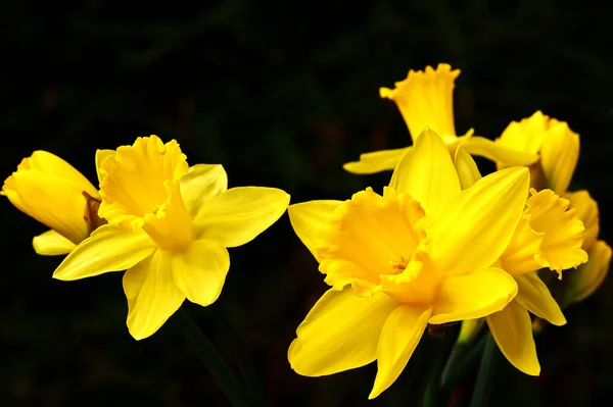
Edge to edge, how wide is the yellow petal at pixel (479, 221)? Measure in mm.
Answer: 21 millimetres
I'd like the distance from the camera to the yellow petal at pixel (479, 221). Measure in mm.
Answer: 372 millimetres
